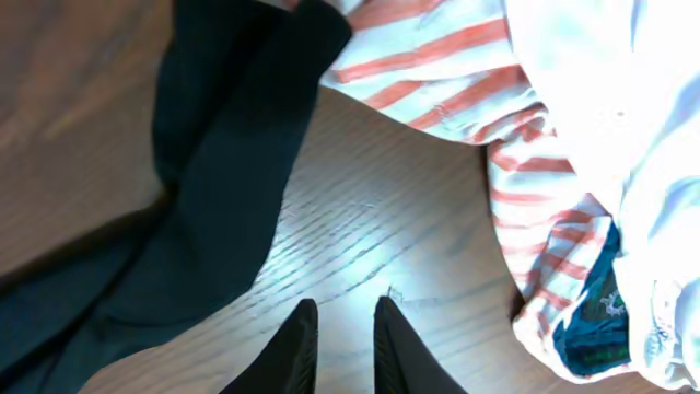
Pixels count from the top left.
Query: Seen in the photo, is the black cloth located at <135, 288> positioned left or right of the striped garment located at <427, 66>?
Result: Left
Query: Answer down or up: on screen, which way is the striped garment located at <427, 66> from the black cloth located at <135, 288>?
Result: Up
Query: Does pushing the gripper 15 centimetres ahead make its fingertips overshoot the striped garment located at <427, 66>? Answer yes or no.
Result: Yes
